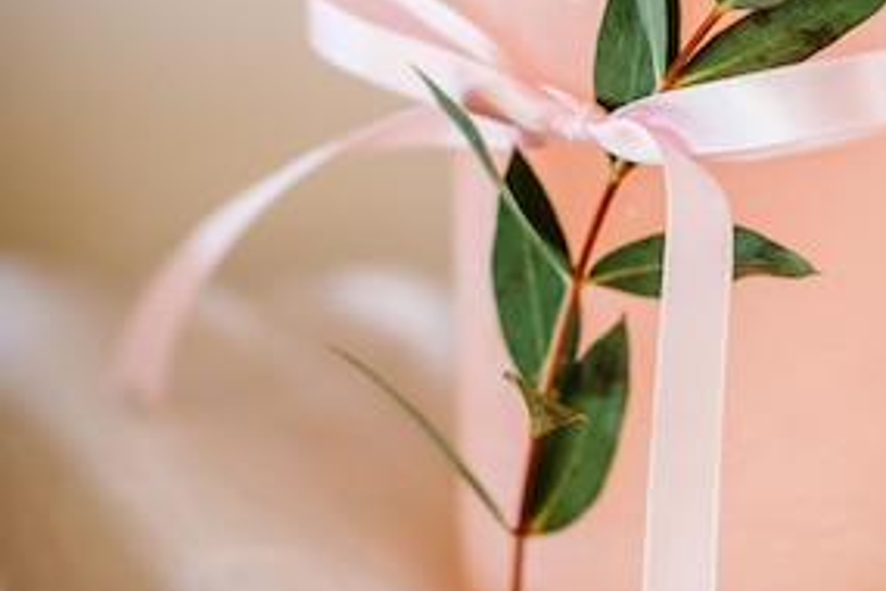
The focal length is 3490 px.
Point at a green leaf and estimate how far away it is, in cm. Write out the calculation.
Location: (526, 265)
Edge pixels: (520, 153), (533, 377)
Size in the image = √((533 − 520)² + (377 − 153)²) = 224 px
Actual size ≈ 3.1 cm
Depth = focal length × actual size ÷ size in the image = 3490 × 3.1 ÷ 224 = 48.3 cm
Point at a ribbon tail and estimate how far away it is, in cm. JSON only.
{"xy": [679, 524], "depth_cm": 46.4}
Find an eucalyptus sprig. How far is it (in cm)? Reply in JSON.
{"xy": [738, 32], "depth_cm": 46.7}
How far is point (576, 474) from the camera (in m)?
0.492
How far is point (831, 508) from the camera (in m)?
0.512
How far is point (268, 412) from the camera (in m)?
0.578
